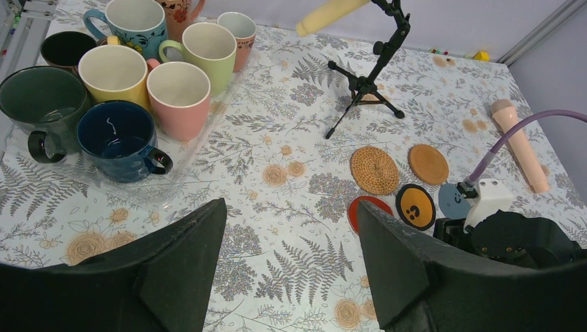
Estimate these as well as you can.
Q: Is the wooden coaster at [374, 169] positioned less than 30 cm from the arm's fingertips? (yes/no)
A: no
